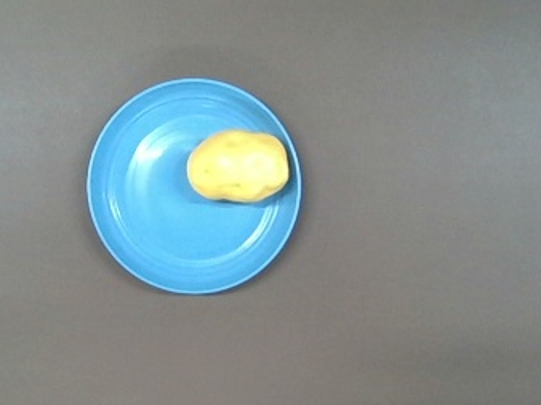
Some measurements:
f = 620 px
If a hand at the photo's centre retreats from the glossy blue plate at pixel (x=183, y=242), does it go left or right? right
Would recording the width of the glossy blue plate at pixel (x=183, y=242) in place of the width of the lumpy yellow potato underestimate or overestimate the true width of the lumpy yellow potato? overestimate
If the robot must push one through a tight opening, which is the riskier choice, the lumpy yellow potato or the glossy blue plate at pixel (x=183, y=242)? the glossy blue plate
